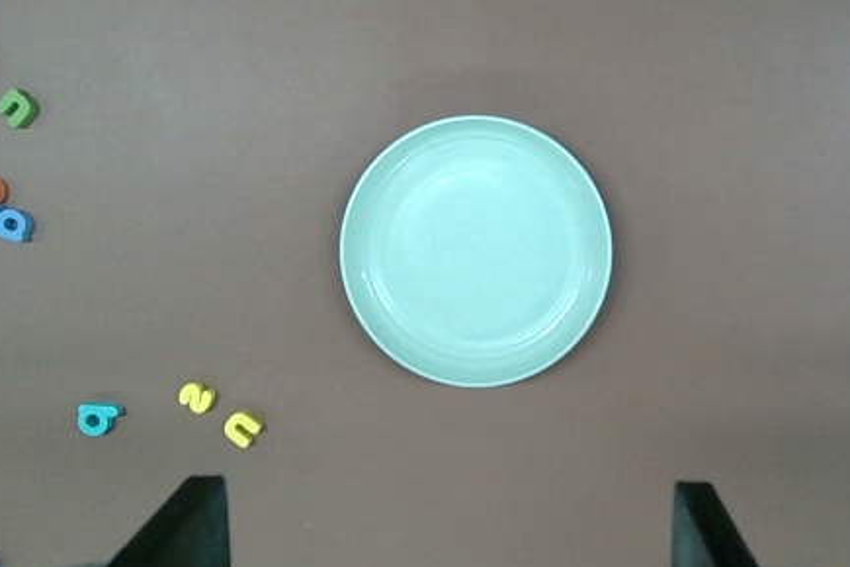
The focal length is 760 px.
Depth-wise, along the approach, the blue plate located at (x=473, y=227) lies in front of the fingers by 412 millimetres.
